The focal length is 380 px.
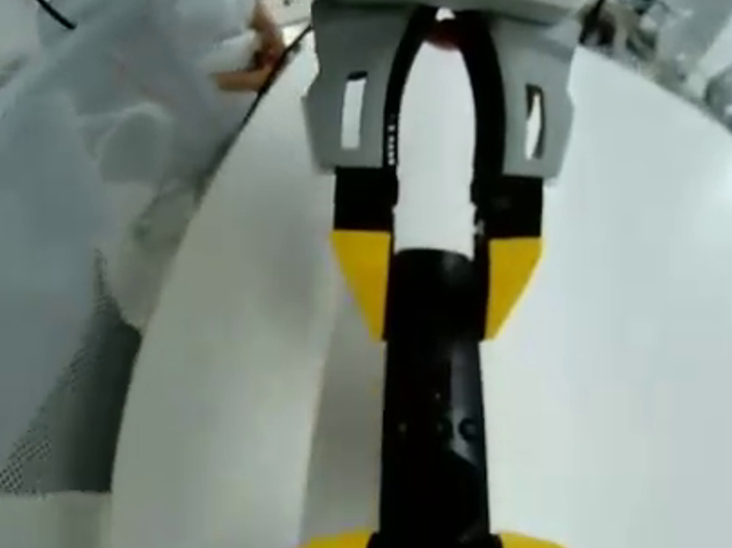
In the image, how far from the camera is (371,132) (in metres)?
0.13

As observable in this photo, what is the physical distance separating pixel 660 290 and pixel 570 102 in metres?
0.23

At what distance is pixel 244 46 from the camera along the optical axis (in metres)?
0.73

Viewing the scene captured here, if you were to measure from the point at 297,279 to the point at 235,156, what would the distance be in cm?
13.4

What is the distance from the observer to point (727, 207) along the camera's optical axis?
1.164 feet

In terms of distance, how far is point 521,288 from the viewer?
14.0 cm

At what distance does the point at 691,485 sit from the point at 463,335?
0.22 m

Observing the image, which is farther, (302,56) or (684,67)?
(684,67)

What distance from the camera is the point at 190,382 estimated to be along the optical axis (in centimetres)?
19.2

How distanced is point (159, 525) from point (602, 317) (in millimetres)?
310

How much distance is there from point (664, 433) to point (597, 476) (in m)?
0.07

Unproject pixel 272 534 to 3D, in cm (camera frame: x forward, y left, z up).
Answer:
(15.4, 5.2, -12.4)

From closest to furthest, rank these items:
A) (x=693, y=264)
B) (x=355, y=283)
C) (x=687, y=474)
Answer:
(x=355, y=283) < (x=687, y=474) < (x=693, y=264)

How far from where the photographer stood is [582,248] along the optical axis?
0.27m

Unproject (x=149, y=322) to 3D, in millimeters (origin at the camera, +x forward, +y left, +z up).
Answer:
(208, 135, -23)

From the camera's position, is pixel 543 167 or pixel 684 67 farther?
pixel 684 67

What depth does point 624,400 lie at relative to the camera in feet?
0.65

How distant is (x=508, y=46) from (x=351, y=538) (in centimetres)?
16.3

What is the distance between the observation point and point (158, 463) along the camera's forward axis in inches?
6.52

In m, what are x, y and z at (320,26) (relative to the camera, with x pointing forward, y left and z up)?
(0.114, 0.019, 0.087)

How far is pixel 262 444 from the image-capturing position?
0.18 m

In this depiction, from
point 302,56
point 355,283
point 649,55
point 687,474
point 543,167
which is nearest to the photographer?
point 543,167

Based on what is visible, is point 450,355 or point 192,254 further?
point 192,254
